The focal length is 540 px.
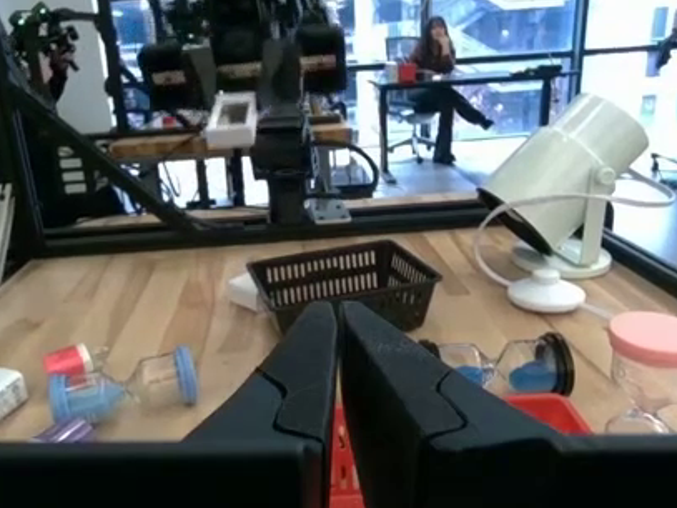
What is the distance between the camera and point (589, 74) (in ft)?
13.599

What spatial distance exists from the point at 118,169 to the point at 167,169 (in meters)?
1.130

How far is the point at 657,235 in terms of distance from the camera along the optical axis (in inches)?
117.07

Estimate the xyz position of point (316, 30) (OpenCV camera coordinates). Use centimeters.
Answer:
(-2.0, -19.8, 47.4)

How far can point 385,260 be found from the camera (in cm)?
56.2

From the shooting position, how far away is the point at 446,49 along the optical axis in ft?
12.143

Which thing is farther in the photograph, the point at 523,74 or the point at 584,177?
the point at 523,74

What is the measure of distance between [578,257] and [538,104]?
3.671 m

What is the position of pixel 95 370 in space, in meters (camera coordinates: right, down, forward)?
(-0.204, 0.098, 0.441)

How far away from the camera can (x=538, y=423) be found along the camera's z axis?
6.5 cm

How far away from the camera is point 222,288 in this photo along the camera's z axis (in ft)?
1.991

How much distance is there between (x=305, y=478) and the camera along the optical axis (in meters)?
0.034

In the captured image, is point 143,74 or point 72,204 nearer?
point 143,74

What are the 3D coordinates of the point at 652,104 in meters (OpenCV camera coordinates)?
(2.215, -1.063, 3.975)

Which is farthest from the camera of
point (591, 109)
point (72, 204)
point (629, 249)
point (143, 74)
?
point (72, 204)

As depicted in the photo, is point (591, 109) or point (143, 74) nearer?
point (143, 74)

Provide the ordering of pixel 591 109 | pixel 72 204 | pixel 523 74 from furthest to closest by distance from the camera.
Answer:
pixel 523 74
pixel 72 204
pixel 591 109

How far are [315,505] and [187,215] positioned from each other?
731 millimetres

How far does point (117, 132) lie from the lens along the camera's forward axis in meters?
1.778

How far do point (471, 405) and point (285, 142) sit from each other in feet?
2.037

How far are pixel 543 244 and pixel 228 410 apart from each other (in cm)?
58.6

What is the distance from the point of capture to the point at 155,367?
15.76 inches

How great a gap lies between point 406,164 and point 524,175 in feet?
10.739
